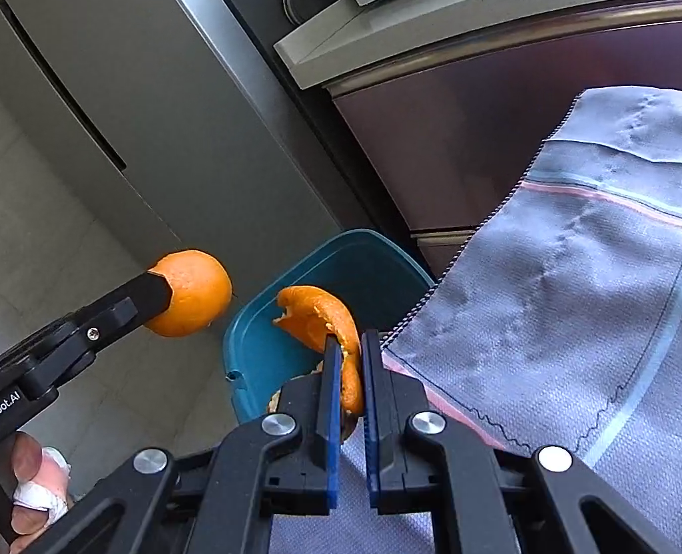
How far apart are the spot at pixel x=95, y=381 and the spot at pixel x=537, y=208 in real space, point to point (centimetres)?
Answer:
150.3 centimetres
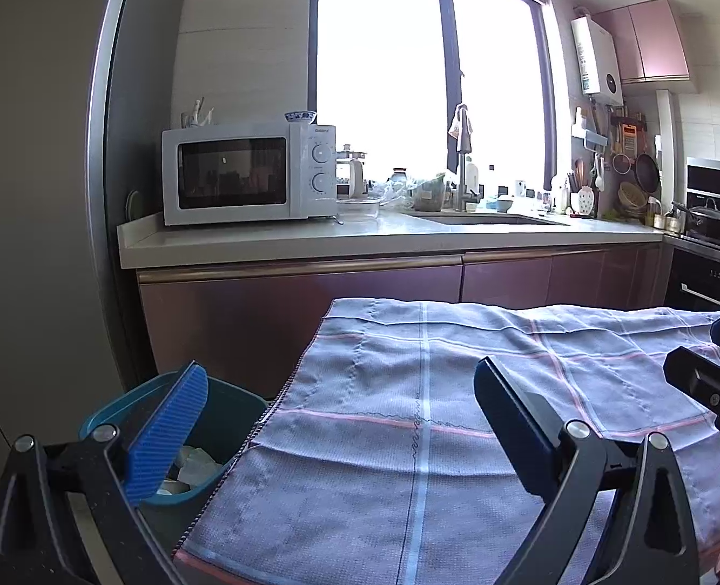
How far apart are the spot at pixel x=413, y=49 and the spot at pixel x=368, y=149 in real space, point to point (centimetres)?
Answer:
56.8 centimetres
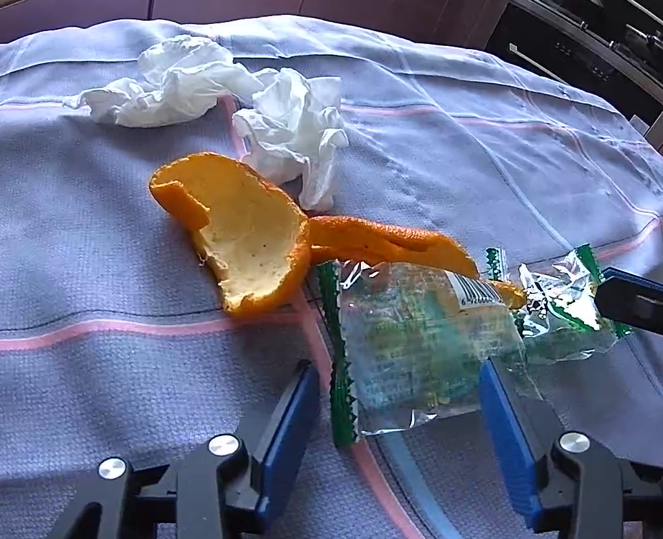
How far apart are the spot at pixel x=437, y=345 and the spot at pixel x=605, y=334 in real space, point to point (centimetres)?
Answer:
8.7 centimetres
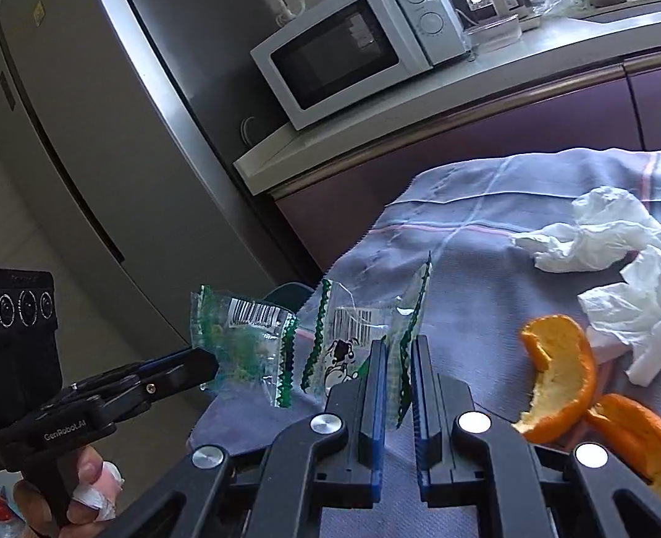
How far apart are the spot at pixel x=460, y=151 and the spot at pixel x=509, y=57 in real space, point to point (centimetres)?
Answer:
18.5 centimetres
